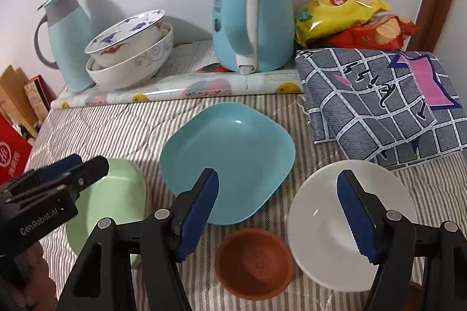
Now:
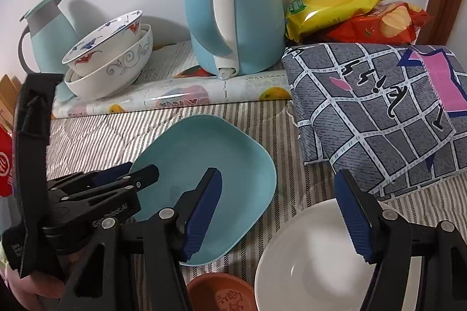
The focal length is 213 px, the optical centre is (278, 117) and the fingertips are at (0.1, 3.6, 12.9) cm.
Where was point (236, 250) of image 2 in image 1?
[260, 213]
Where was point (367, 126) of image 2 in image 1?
[364, 111]
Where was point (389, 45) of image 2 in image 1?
[381, 50]
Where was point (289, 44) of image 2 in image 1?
[299, 48]
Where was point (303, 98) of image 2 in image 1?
[314, 90]
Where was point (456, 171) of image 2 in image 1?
[438, 154]
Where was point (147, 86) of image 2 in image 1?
[170, 79]
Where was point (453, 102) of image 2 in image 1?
[435, 97]
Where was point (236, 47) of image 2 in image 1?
[256, 48]
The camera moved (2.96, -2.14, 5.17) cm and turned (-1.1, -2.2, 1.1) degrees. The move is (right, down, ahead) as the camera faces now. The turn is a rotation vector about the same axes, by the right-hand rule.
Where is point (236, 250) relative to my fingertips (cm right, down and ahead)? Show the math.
In image 1: (260, 213)
Lens distortion: too large to triangulate
Depth by eye ~ 16.5 cm
Right of the camera ~ -3.8 cm
Down from the camera ~ 12.2 cm
From the fingertips = (right, down, depth) - fingertips = (-3.8, 12.2, 16.5) - (0.1, 3.6, 12.9) = (-3.9, 8.6, 3.6) cm
Is that point where the fingertips would close? no
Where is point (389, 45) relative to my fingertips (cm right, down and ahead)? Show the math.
In image 1: (381, 50)
Lens distortion: too large to triangulate
Depth by eye ~ 23.1 cm
Right of the camera ~ 14.0 cm
Down from the camera ~ -9.2 cm
From the fingertips = (right, down, depth) - fingertips = (14.0, -9.2, 23.1) - (0.1, 3.6, 12.9) = (13.9, -12.8, 10.2) cm
Is that point where the fingertips would close? no
